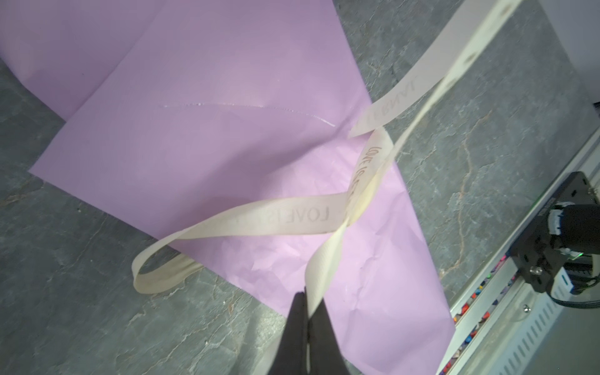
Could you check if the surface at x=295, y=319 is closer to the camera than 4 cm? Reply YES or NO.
NO
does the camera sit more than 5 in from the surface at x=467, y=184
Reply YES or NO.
YES
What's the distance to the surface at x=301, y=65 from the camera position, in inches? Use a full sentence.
The depth of the surface at x=301, y=65 is 8.0 in.
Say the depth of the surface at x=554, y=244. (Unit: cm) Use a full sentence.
From where the picture was taken, the surface at x=554, y=244 is about 29.1 cm away.
